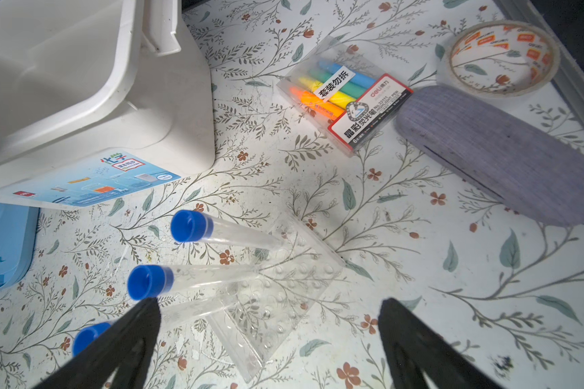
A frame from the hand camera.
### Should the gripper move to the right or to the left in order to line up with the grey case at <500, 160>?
Right.

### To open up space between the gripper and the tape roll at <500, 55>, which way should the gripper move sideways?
Left.

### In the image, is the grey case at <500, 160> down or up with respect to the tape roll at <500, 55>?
Down.

